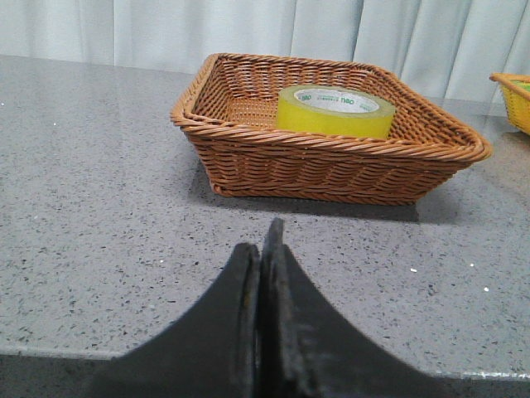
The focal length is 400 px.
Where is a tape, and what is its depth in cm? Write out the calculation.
Position in the image: (374, 116)
Edges: (278, 105), (393, 116)
Size in pixels = sqrt((393 - 278)^2 + (116 - 105)^2) = 116 px
True size ≈ 10.4 cm
Depth = focal length * true size / size in pixels = 400 * 10.4 / 116 = 35.9 cm
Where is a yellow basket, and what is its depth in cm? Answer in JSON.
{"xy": [516, 94], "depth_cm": 55.8}
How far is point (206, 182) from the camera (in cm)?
35.1
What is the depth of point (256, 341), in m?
0.09
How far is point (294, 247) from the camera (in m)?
0.27
